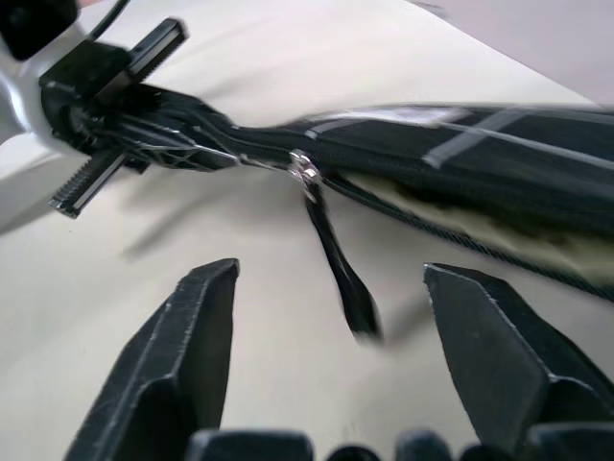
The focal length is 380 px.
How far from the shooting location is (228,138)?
16.5 cm

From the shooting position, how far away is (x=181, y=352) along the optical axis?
0.201 feet

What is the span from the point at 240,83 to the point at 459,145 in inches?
9.60

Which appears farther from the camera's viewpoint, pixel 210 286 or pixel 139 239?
pixel 139 239

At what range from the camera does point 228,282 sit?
0.291ft

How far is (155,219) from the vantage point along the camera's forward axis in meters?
0.23

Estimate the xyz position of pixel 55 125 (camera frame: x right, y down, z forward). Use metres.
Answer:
(-0.126, -0.054, 0.191)

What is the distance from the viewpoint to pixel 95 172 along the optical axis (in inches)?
7.61

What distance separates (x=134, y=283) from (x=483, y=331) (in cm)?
18.0

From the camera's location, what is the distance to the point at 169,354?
61 millimetres

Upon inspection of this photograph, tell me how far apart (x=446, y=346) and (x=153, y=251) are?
17.2 centimetres

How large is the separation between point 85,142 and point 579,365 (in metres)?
0.22

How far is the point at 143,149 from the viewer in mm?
190

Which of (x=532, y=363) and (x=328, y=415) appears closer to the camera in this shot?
(x=532, y=363)

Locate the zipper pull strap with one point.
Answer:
(341, 279)

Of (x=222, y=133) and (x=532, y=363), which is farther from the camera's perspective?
(x=222, y=133)

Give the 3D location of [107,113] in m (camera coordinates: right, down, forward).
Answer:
(-0.099, -0.059, 0.191)

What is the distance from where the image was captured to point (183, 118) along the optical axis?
0.19 m
